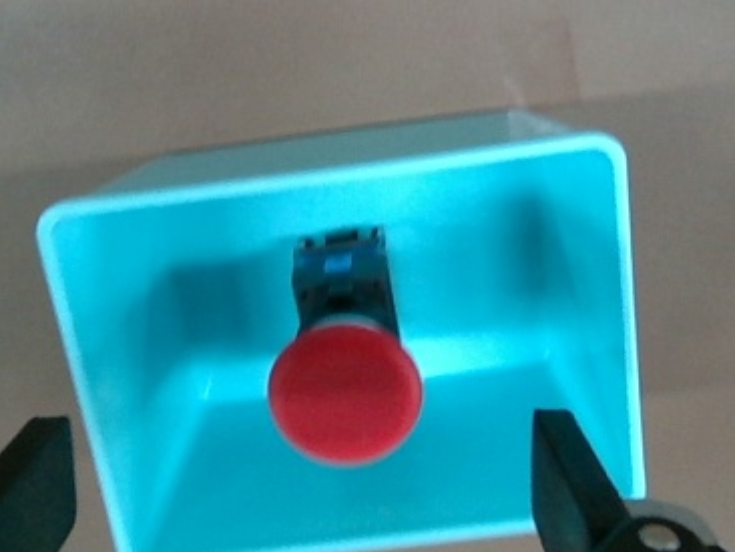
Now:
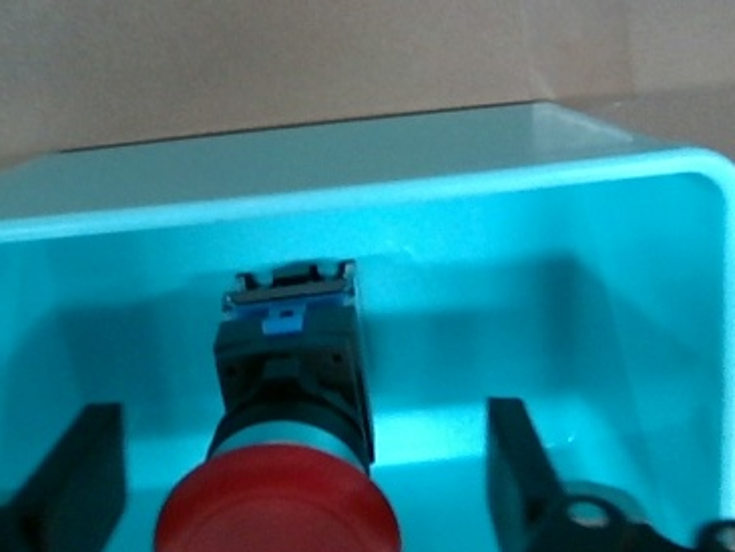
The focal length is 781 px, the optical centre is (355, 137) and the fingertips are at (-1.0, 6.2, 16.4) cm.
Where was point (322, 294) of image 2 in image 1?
[362, 246]
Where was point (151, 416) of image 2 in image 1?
[237, 346]
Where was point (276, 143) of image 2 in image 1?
[327, 142]
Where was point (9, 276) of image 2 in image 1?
[146, 239]
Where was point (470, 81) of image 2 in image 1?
[464, 93]
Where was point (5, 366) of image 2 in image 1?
[143, 304]
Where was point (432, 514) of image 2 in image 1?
[445, 408]
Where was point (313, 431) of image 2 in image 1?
[365, 319]
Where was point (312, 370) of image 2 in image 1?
[360, 290]
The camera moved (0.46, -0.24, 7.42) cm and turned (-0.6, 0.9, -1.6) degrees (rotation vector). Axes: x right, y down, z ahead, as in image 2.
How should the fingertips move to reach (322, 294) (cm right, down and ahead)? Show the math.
In image 1: (362, 246)
Lens distortion: small
With the camera's turn undone = (362, 246) rotated by (0.6, -0.9, 1.6) degrees = (347, 238)
Disparity in y = 238 - 294 = -56 px
Pixels from centre = 238 - 137 = 101 px
Depth = (focal length * move down - pixels from centre * move ahead) / disparity = (781 * (-0.24) - 101 * 7.42) / (-56) = (-187.44 - 749.42) / (-56) = -936.86 / (-56) = 16.7 cm
Right of the camera = (x - centre x) * depth / focal length = (322 - 355) * 16.7 / 781 = -0.7 cm
Down from the camera = (y - centre y) * depth / focal length = (294 - 137) * 16.7 / 781 = 3.4 cm
From the fingertips = (right, down, depth) - fingertips = (-0.7, 3.4, 16.7) - (-1.0, 6.2, 16.4) = (0.3, -2.8, 0.3) cm
Is that point where the fingertips would close? no
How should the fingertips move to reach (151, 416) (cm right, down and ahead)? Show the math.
In image 1: (237, 346)
Lens distortion: small
With the camera's turn undone = (237, 346) rotated by (0.6, -0.9, 1.6) degrees = (219, 334)
Disparity in y = 334 - 416 = -82 px
Pixels from centre = 334 - 137 = 197 px
Depth = (focal length * move down - pixels from centre * move ahead) / disparity = (781 * (-0.24) - 197 * 7.42) / (-82) = (-187.44 - 1461.74) / (-82) = -1649.18 / (-82) = 20.1 cm
Right of the camera = (x - centre x) * depth / focal length = (151 - 355) * 20.1 / 781 = -5.3 cm
Down from the camera = (y - centre y) * depth / focal length = (416 - 137) * 20.1 / 781 = 7.2 cm
From the fingertips = (right, down, depth) - fingertips = (-5.3, 7.2, 20.1) - (-1.0, 6.2, 16.4) = (-4.3, 1.0, 3.7) cm
Is that point where the fingertips would close? no
